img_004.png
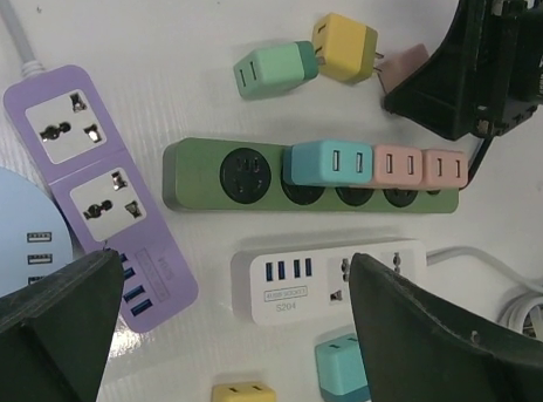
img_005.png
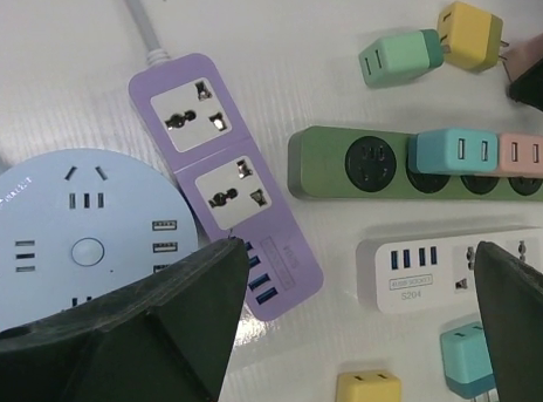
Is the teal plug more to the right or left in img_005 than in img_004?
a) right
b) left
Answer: a)
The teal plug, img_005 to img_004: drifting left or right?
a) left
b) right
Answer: a)
